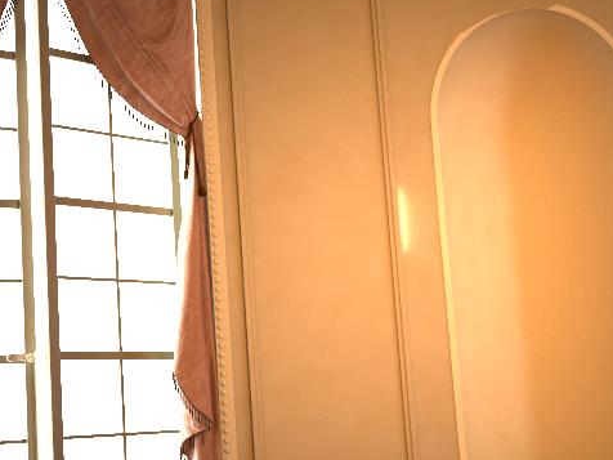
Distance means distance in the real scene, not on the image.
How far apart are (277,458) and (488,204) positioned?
64.3 inches

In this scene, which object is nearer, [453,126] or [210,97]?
[210,97]

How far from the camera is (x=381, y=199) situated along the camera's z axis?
5026mm

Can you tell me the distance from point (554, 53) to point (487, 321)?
1323mm

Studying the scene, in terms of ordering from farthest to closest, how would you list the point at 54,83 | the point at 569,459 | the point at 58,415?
the point at 569,459
the point at 54,83
the point at 58,415

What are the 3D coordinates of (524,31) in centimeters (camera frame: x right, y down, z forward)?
(103, -94, 537)

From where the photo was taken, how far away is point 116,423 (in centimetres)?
466

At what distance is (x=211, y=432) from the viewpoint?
15.1ft

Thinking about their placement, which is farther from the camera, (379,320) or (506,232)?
(506,232)

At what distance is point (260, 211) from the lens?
4906mm

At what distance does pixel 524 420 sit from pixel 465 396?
0.41 meters

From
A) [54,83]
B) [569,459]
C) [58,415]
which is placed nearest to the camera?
[58,415]

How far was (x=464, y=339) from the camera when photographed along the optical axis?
515 cm

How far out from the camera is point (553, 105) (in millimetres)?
5517

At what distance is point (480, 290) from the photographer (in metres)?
5.32

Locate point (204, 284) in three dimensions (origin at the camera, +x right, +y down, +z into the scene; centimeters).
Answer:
(-42, 22, 473)

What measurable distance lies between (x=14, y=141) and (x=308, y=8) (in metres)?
1.40

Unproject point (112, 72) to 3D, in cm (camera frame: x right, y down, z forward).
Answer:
(-79, -65, 482)

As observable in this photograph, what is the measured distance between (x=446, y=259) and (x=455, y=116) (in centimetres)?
80

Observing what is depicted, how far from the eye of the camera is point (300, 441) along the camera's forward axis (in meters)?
4.75

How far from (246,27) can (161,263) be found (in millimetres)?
1093

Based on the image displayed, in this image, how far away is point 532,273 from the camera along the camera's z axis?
17.8ft

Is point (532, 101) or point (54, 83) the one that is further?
point (532, 101)
